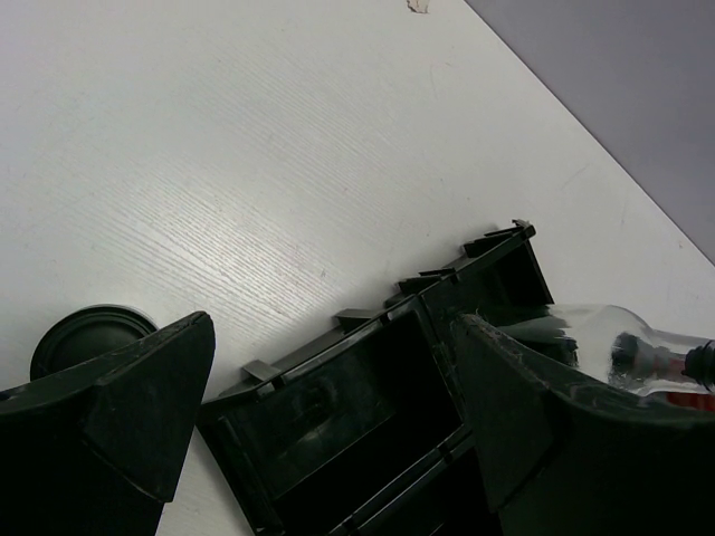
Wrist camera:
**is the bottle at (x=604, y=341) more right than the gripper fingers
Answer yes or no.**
yes

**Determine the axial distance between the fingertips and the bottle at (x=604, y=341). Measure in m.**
0.045 meters

